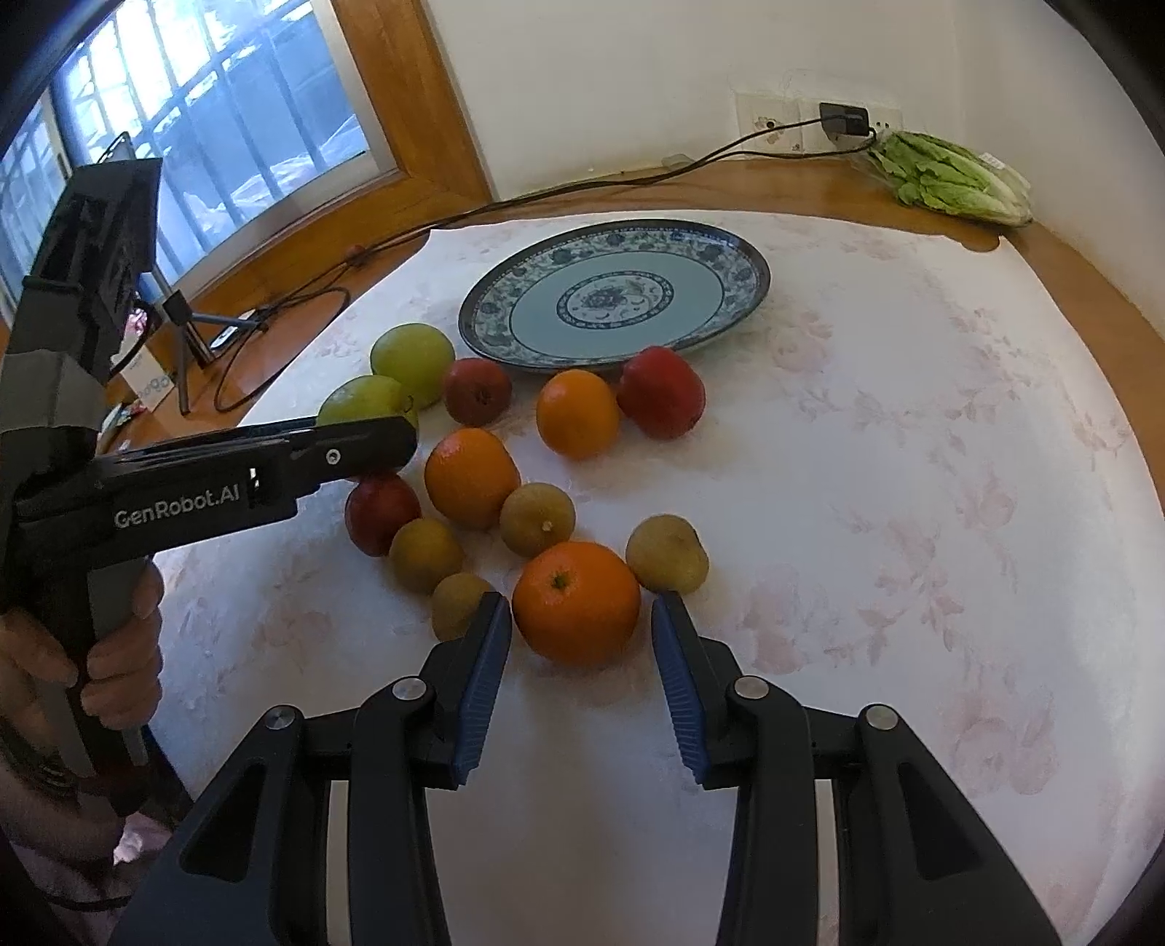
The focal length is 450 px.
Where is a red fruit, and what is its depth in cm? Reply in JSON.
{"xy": [661, 392], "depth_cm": 15.6}
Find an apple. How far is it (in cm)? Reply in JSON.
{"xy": [479, 388], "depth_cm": 18.8}
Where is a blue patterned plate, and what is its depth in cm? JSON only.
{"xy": [588, 297], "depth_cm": 24.7}
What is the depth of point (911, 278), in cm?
21.0
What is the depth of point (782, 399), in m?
0.175
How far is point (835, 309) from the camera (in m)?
0.205
